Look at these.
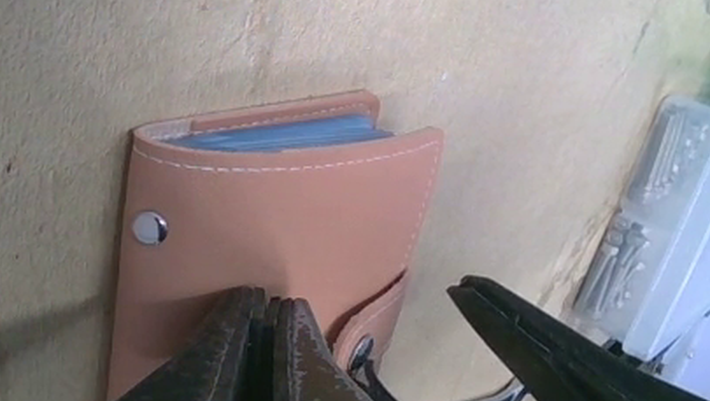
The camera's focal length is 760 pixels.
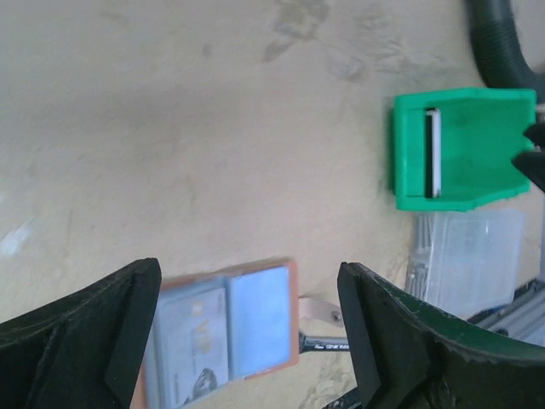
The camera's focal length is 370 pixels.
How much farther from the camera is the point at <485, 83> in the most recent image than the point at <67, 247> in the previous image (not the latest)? 38.1 centimeters
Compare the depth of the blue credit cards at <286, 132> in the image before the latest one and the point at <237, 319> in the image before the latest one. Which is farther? the blue credit cards at <286, 132> in the image before the latest one
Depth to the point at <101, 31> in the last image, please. 24.5 centimeters
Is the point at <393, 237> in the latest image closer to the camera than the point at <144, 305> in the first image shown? no
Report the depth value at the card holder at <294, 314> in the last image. 35.0 centimeters
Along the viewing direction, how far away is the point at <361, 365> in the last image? 11.4 centimeters
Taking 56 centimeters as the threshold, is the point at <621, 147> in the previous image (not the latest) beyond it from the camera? no
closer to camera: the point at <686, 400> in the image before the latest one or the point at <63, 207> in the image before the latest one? the point at <63, 207> in the image before the latest one
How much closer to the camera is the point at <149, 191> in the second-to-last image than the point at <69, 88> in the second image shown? 10.4 centimeters
